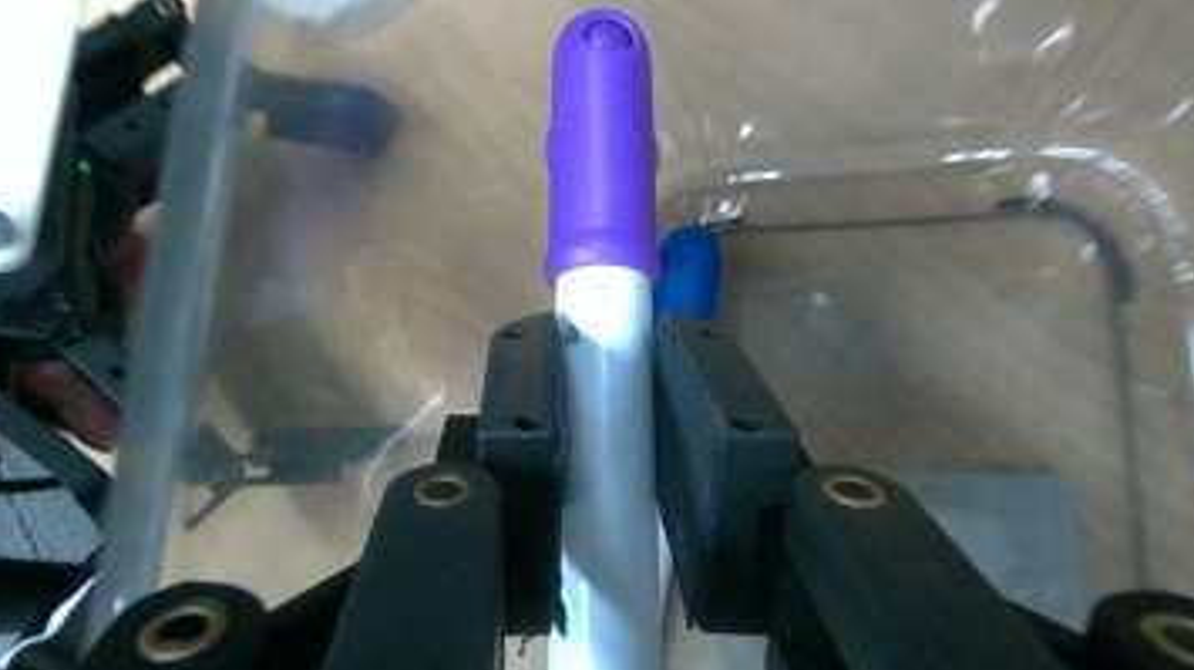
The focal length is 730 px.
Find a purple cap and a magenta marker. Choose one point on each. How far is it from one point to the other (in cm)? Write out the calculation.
Purple cap: pixel (600, 153), depth ≈ 11.1 cm
Magenta marker: pixel (600, 264), depth ≈ 10.7 cm
Offset in the image plane ≈ 1.7 cm
Depth offset = 11.1 - 10.7 = 0.4 cm
Total distance = sqrt(offset in the image plane^2 + depth offset^2) = sqrt(1.7^2 + 0.4^2) = 1.7 cm
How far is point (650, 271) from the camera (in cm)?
11.3
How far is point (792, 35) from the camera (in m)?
0.195
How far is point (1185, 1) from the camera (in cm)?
16.5
